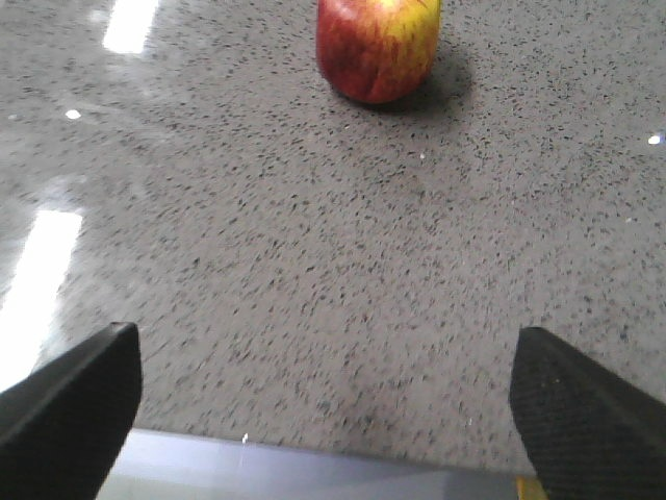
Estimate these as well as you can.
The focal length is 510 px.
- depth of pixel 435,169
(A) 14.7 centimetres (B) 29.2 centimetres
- (B) 29.2 centimetres
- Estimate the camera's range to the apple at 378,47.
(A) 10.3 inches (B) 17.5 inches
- (A) 10.3 inches
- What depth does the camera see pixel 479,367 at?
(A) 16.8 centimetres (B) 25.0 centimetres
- (B) 25.0 centimetres
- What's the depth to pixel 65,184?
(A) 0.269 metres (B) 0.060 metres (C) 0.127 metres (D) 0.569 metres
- (A) 0.269 metres
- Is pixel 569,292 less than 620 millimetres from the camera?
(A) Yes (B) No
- (A) Yes
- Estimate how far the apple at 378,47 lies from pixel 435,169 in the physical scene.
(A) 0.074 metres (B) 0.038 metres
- (A) 0.074 metres
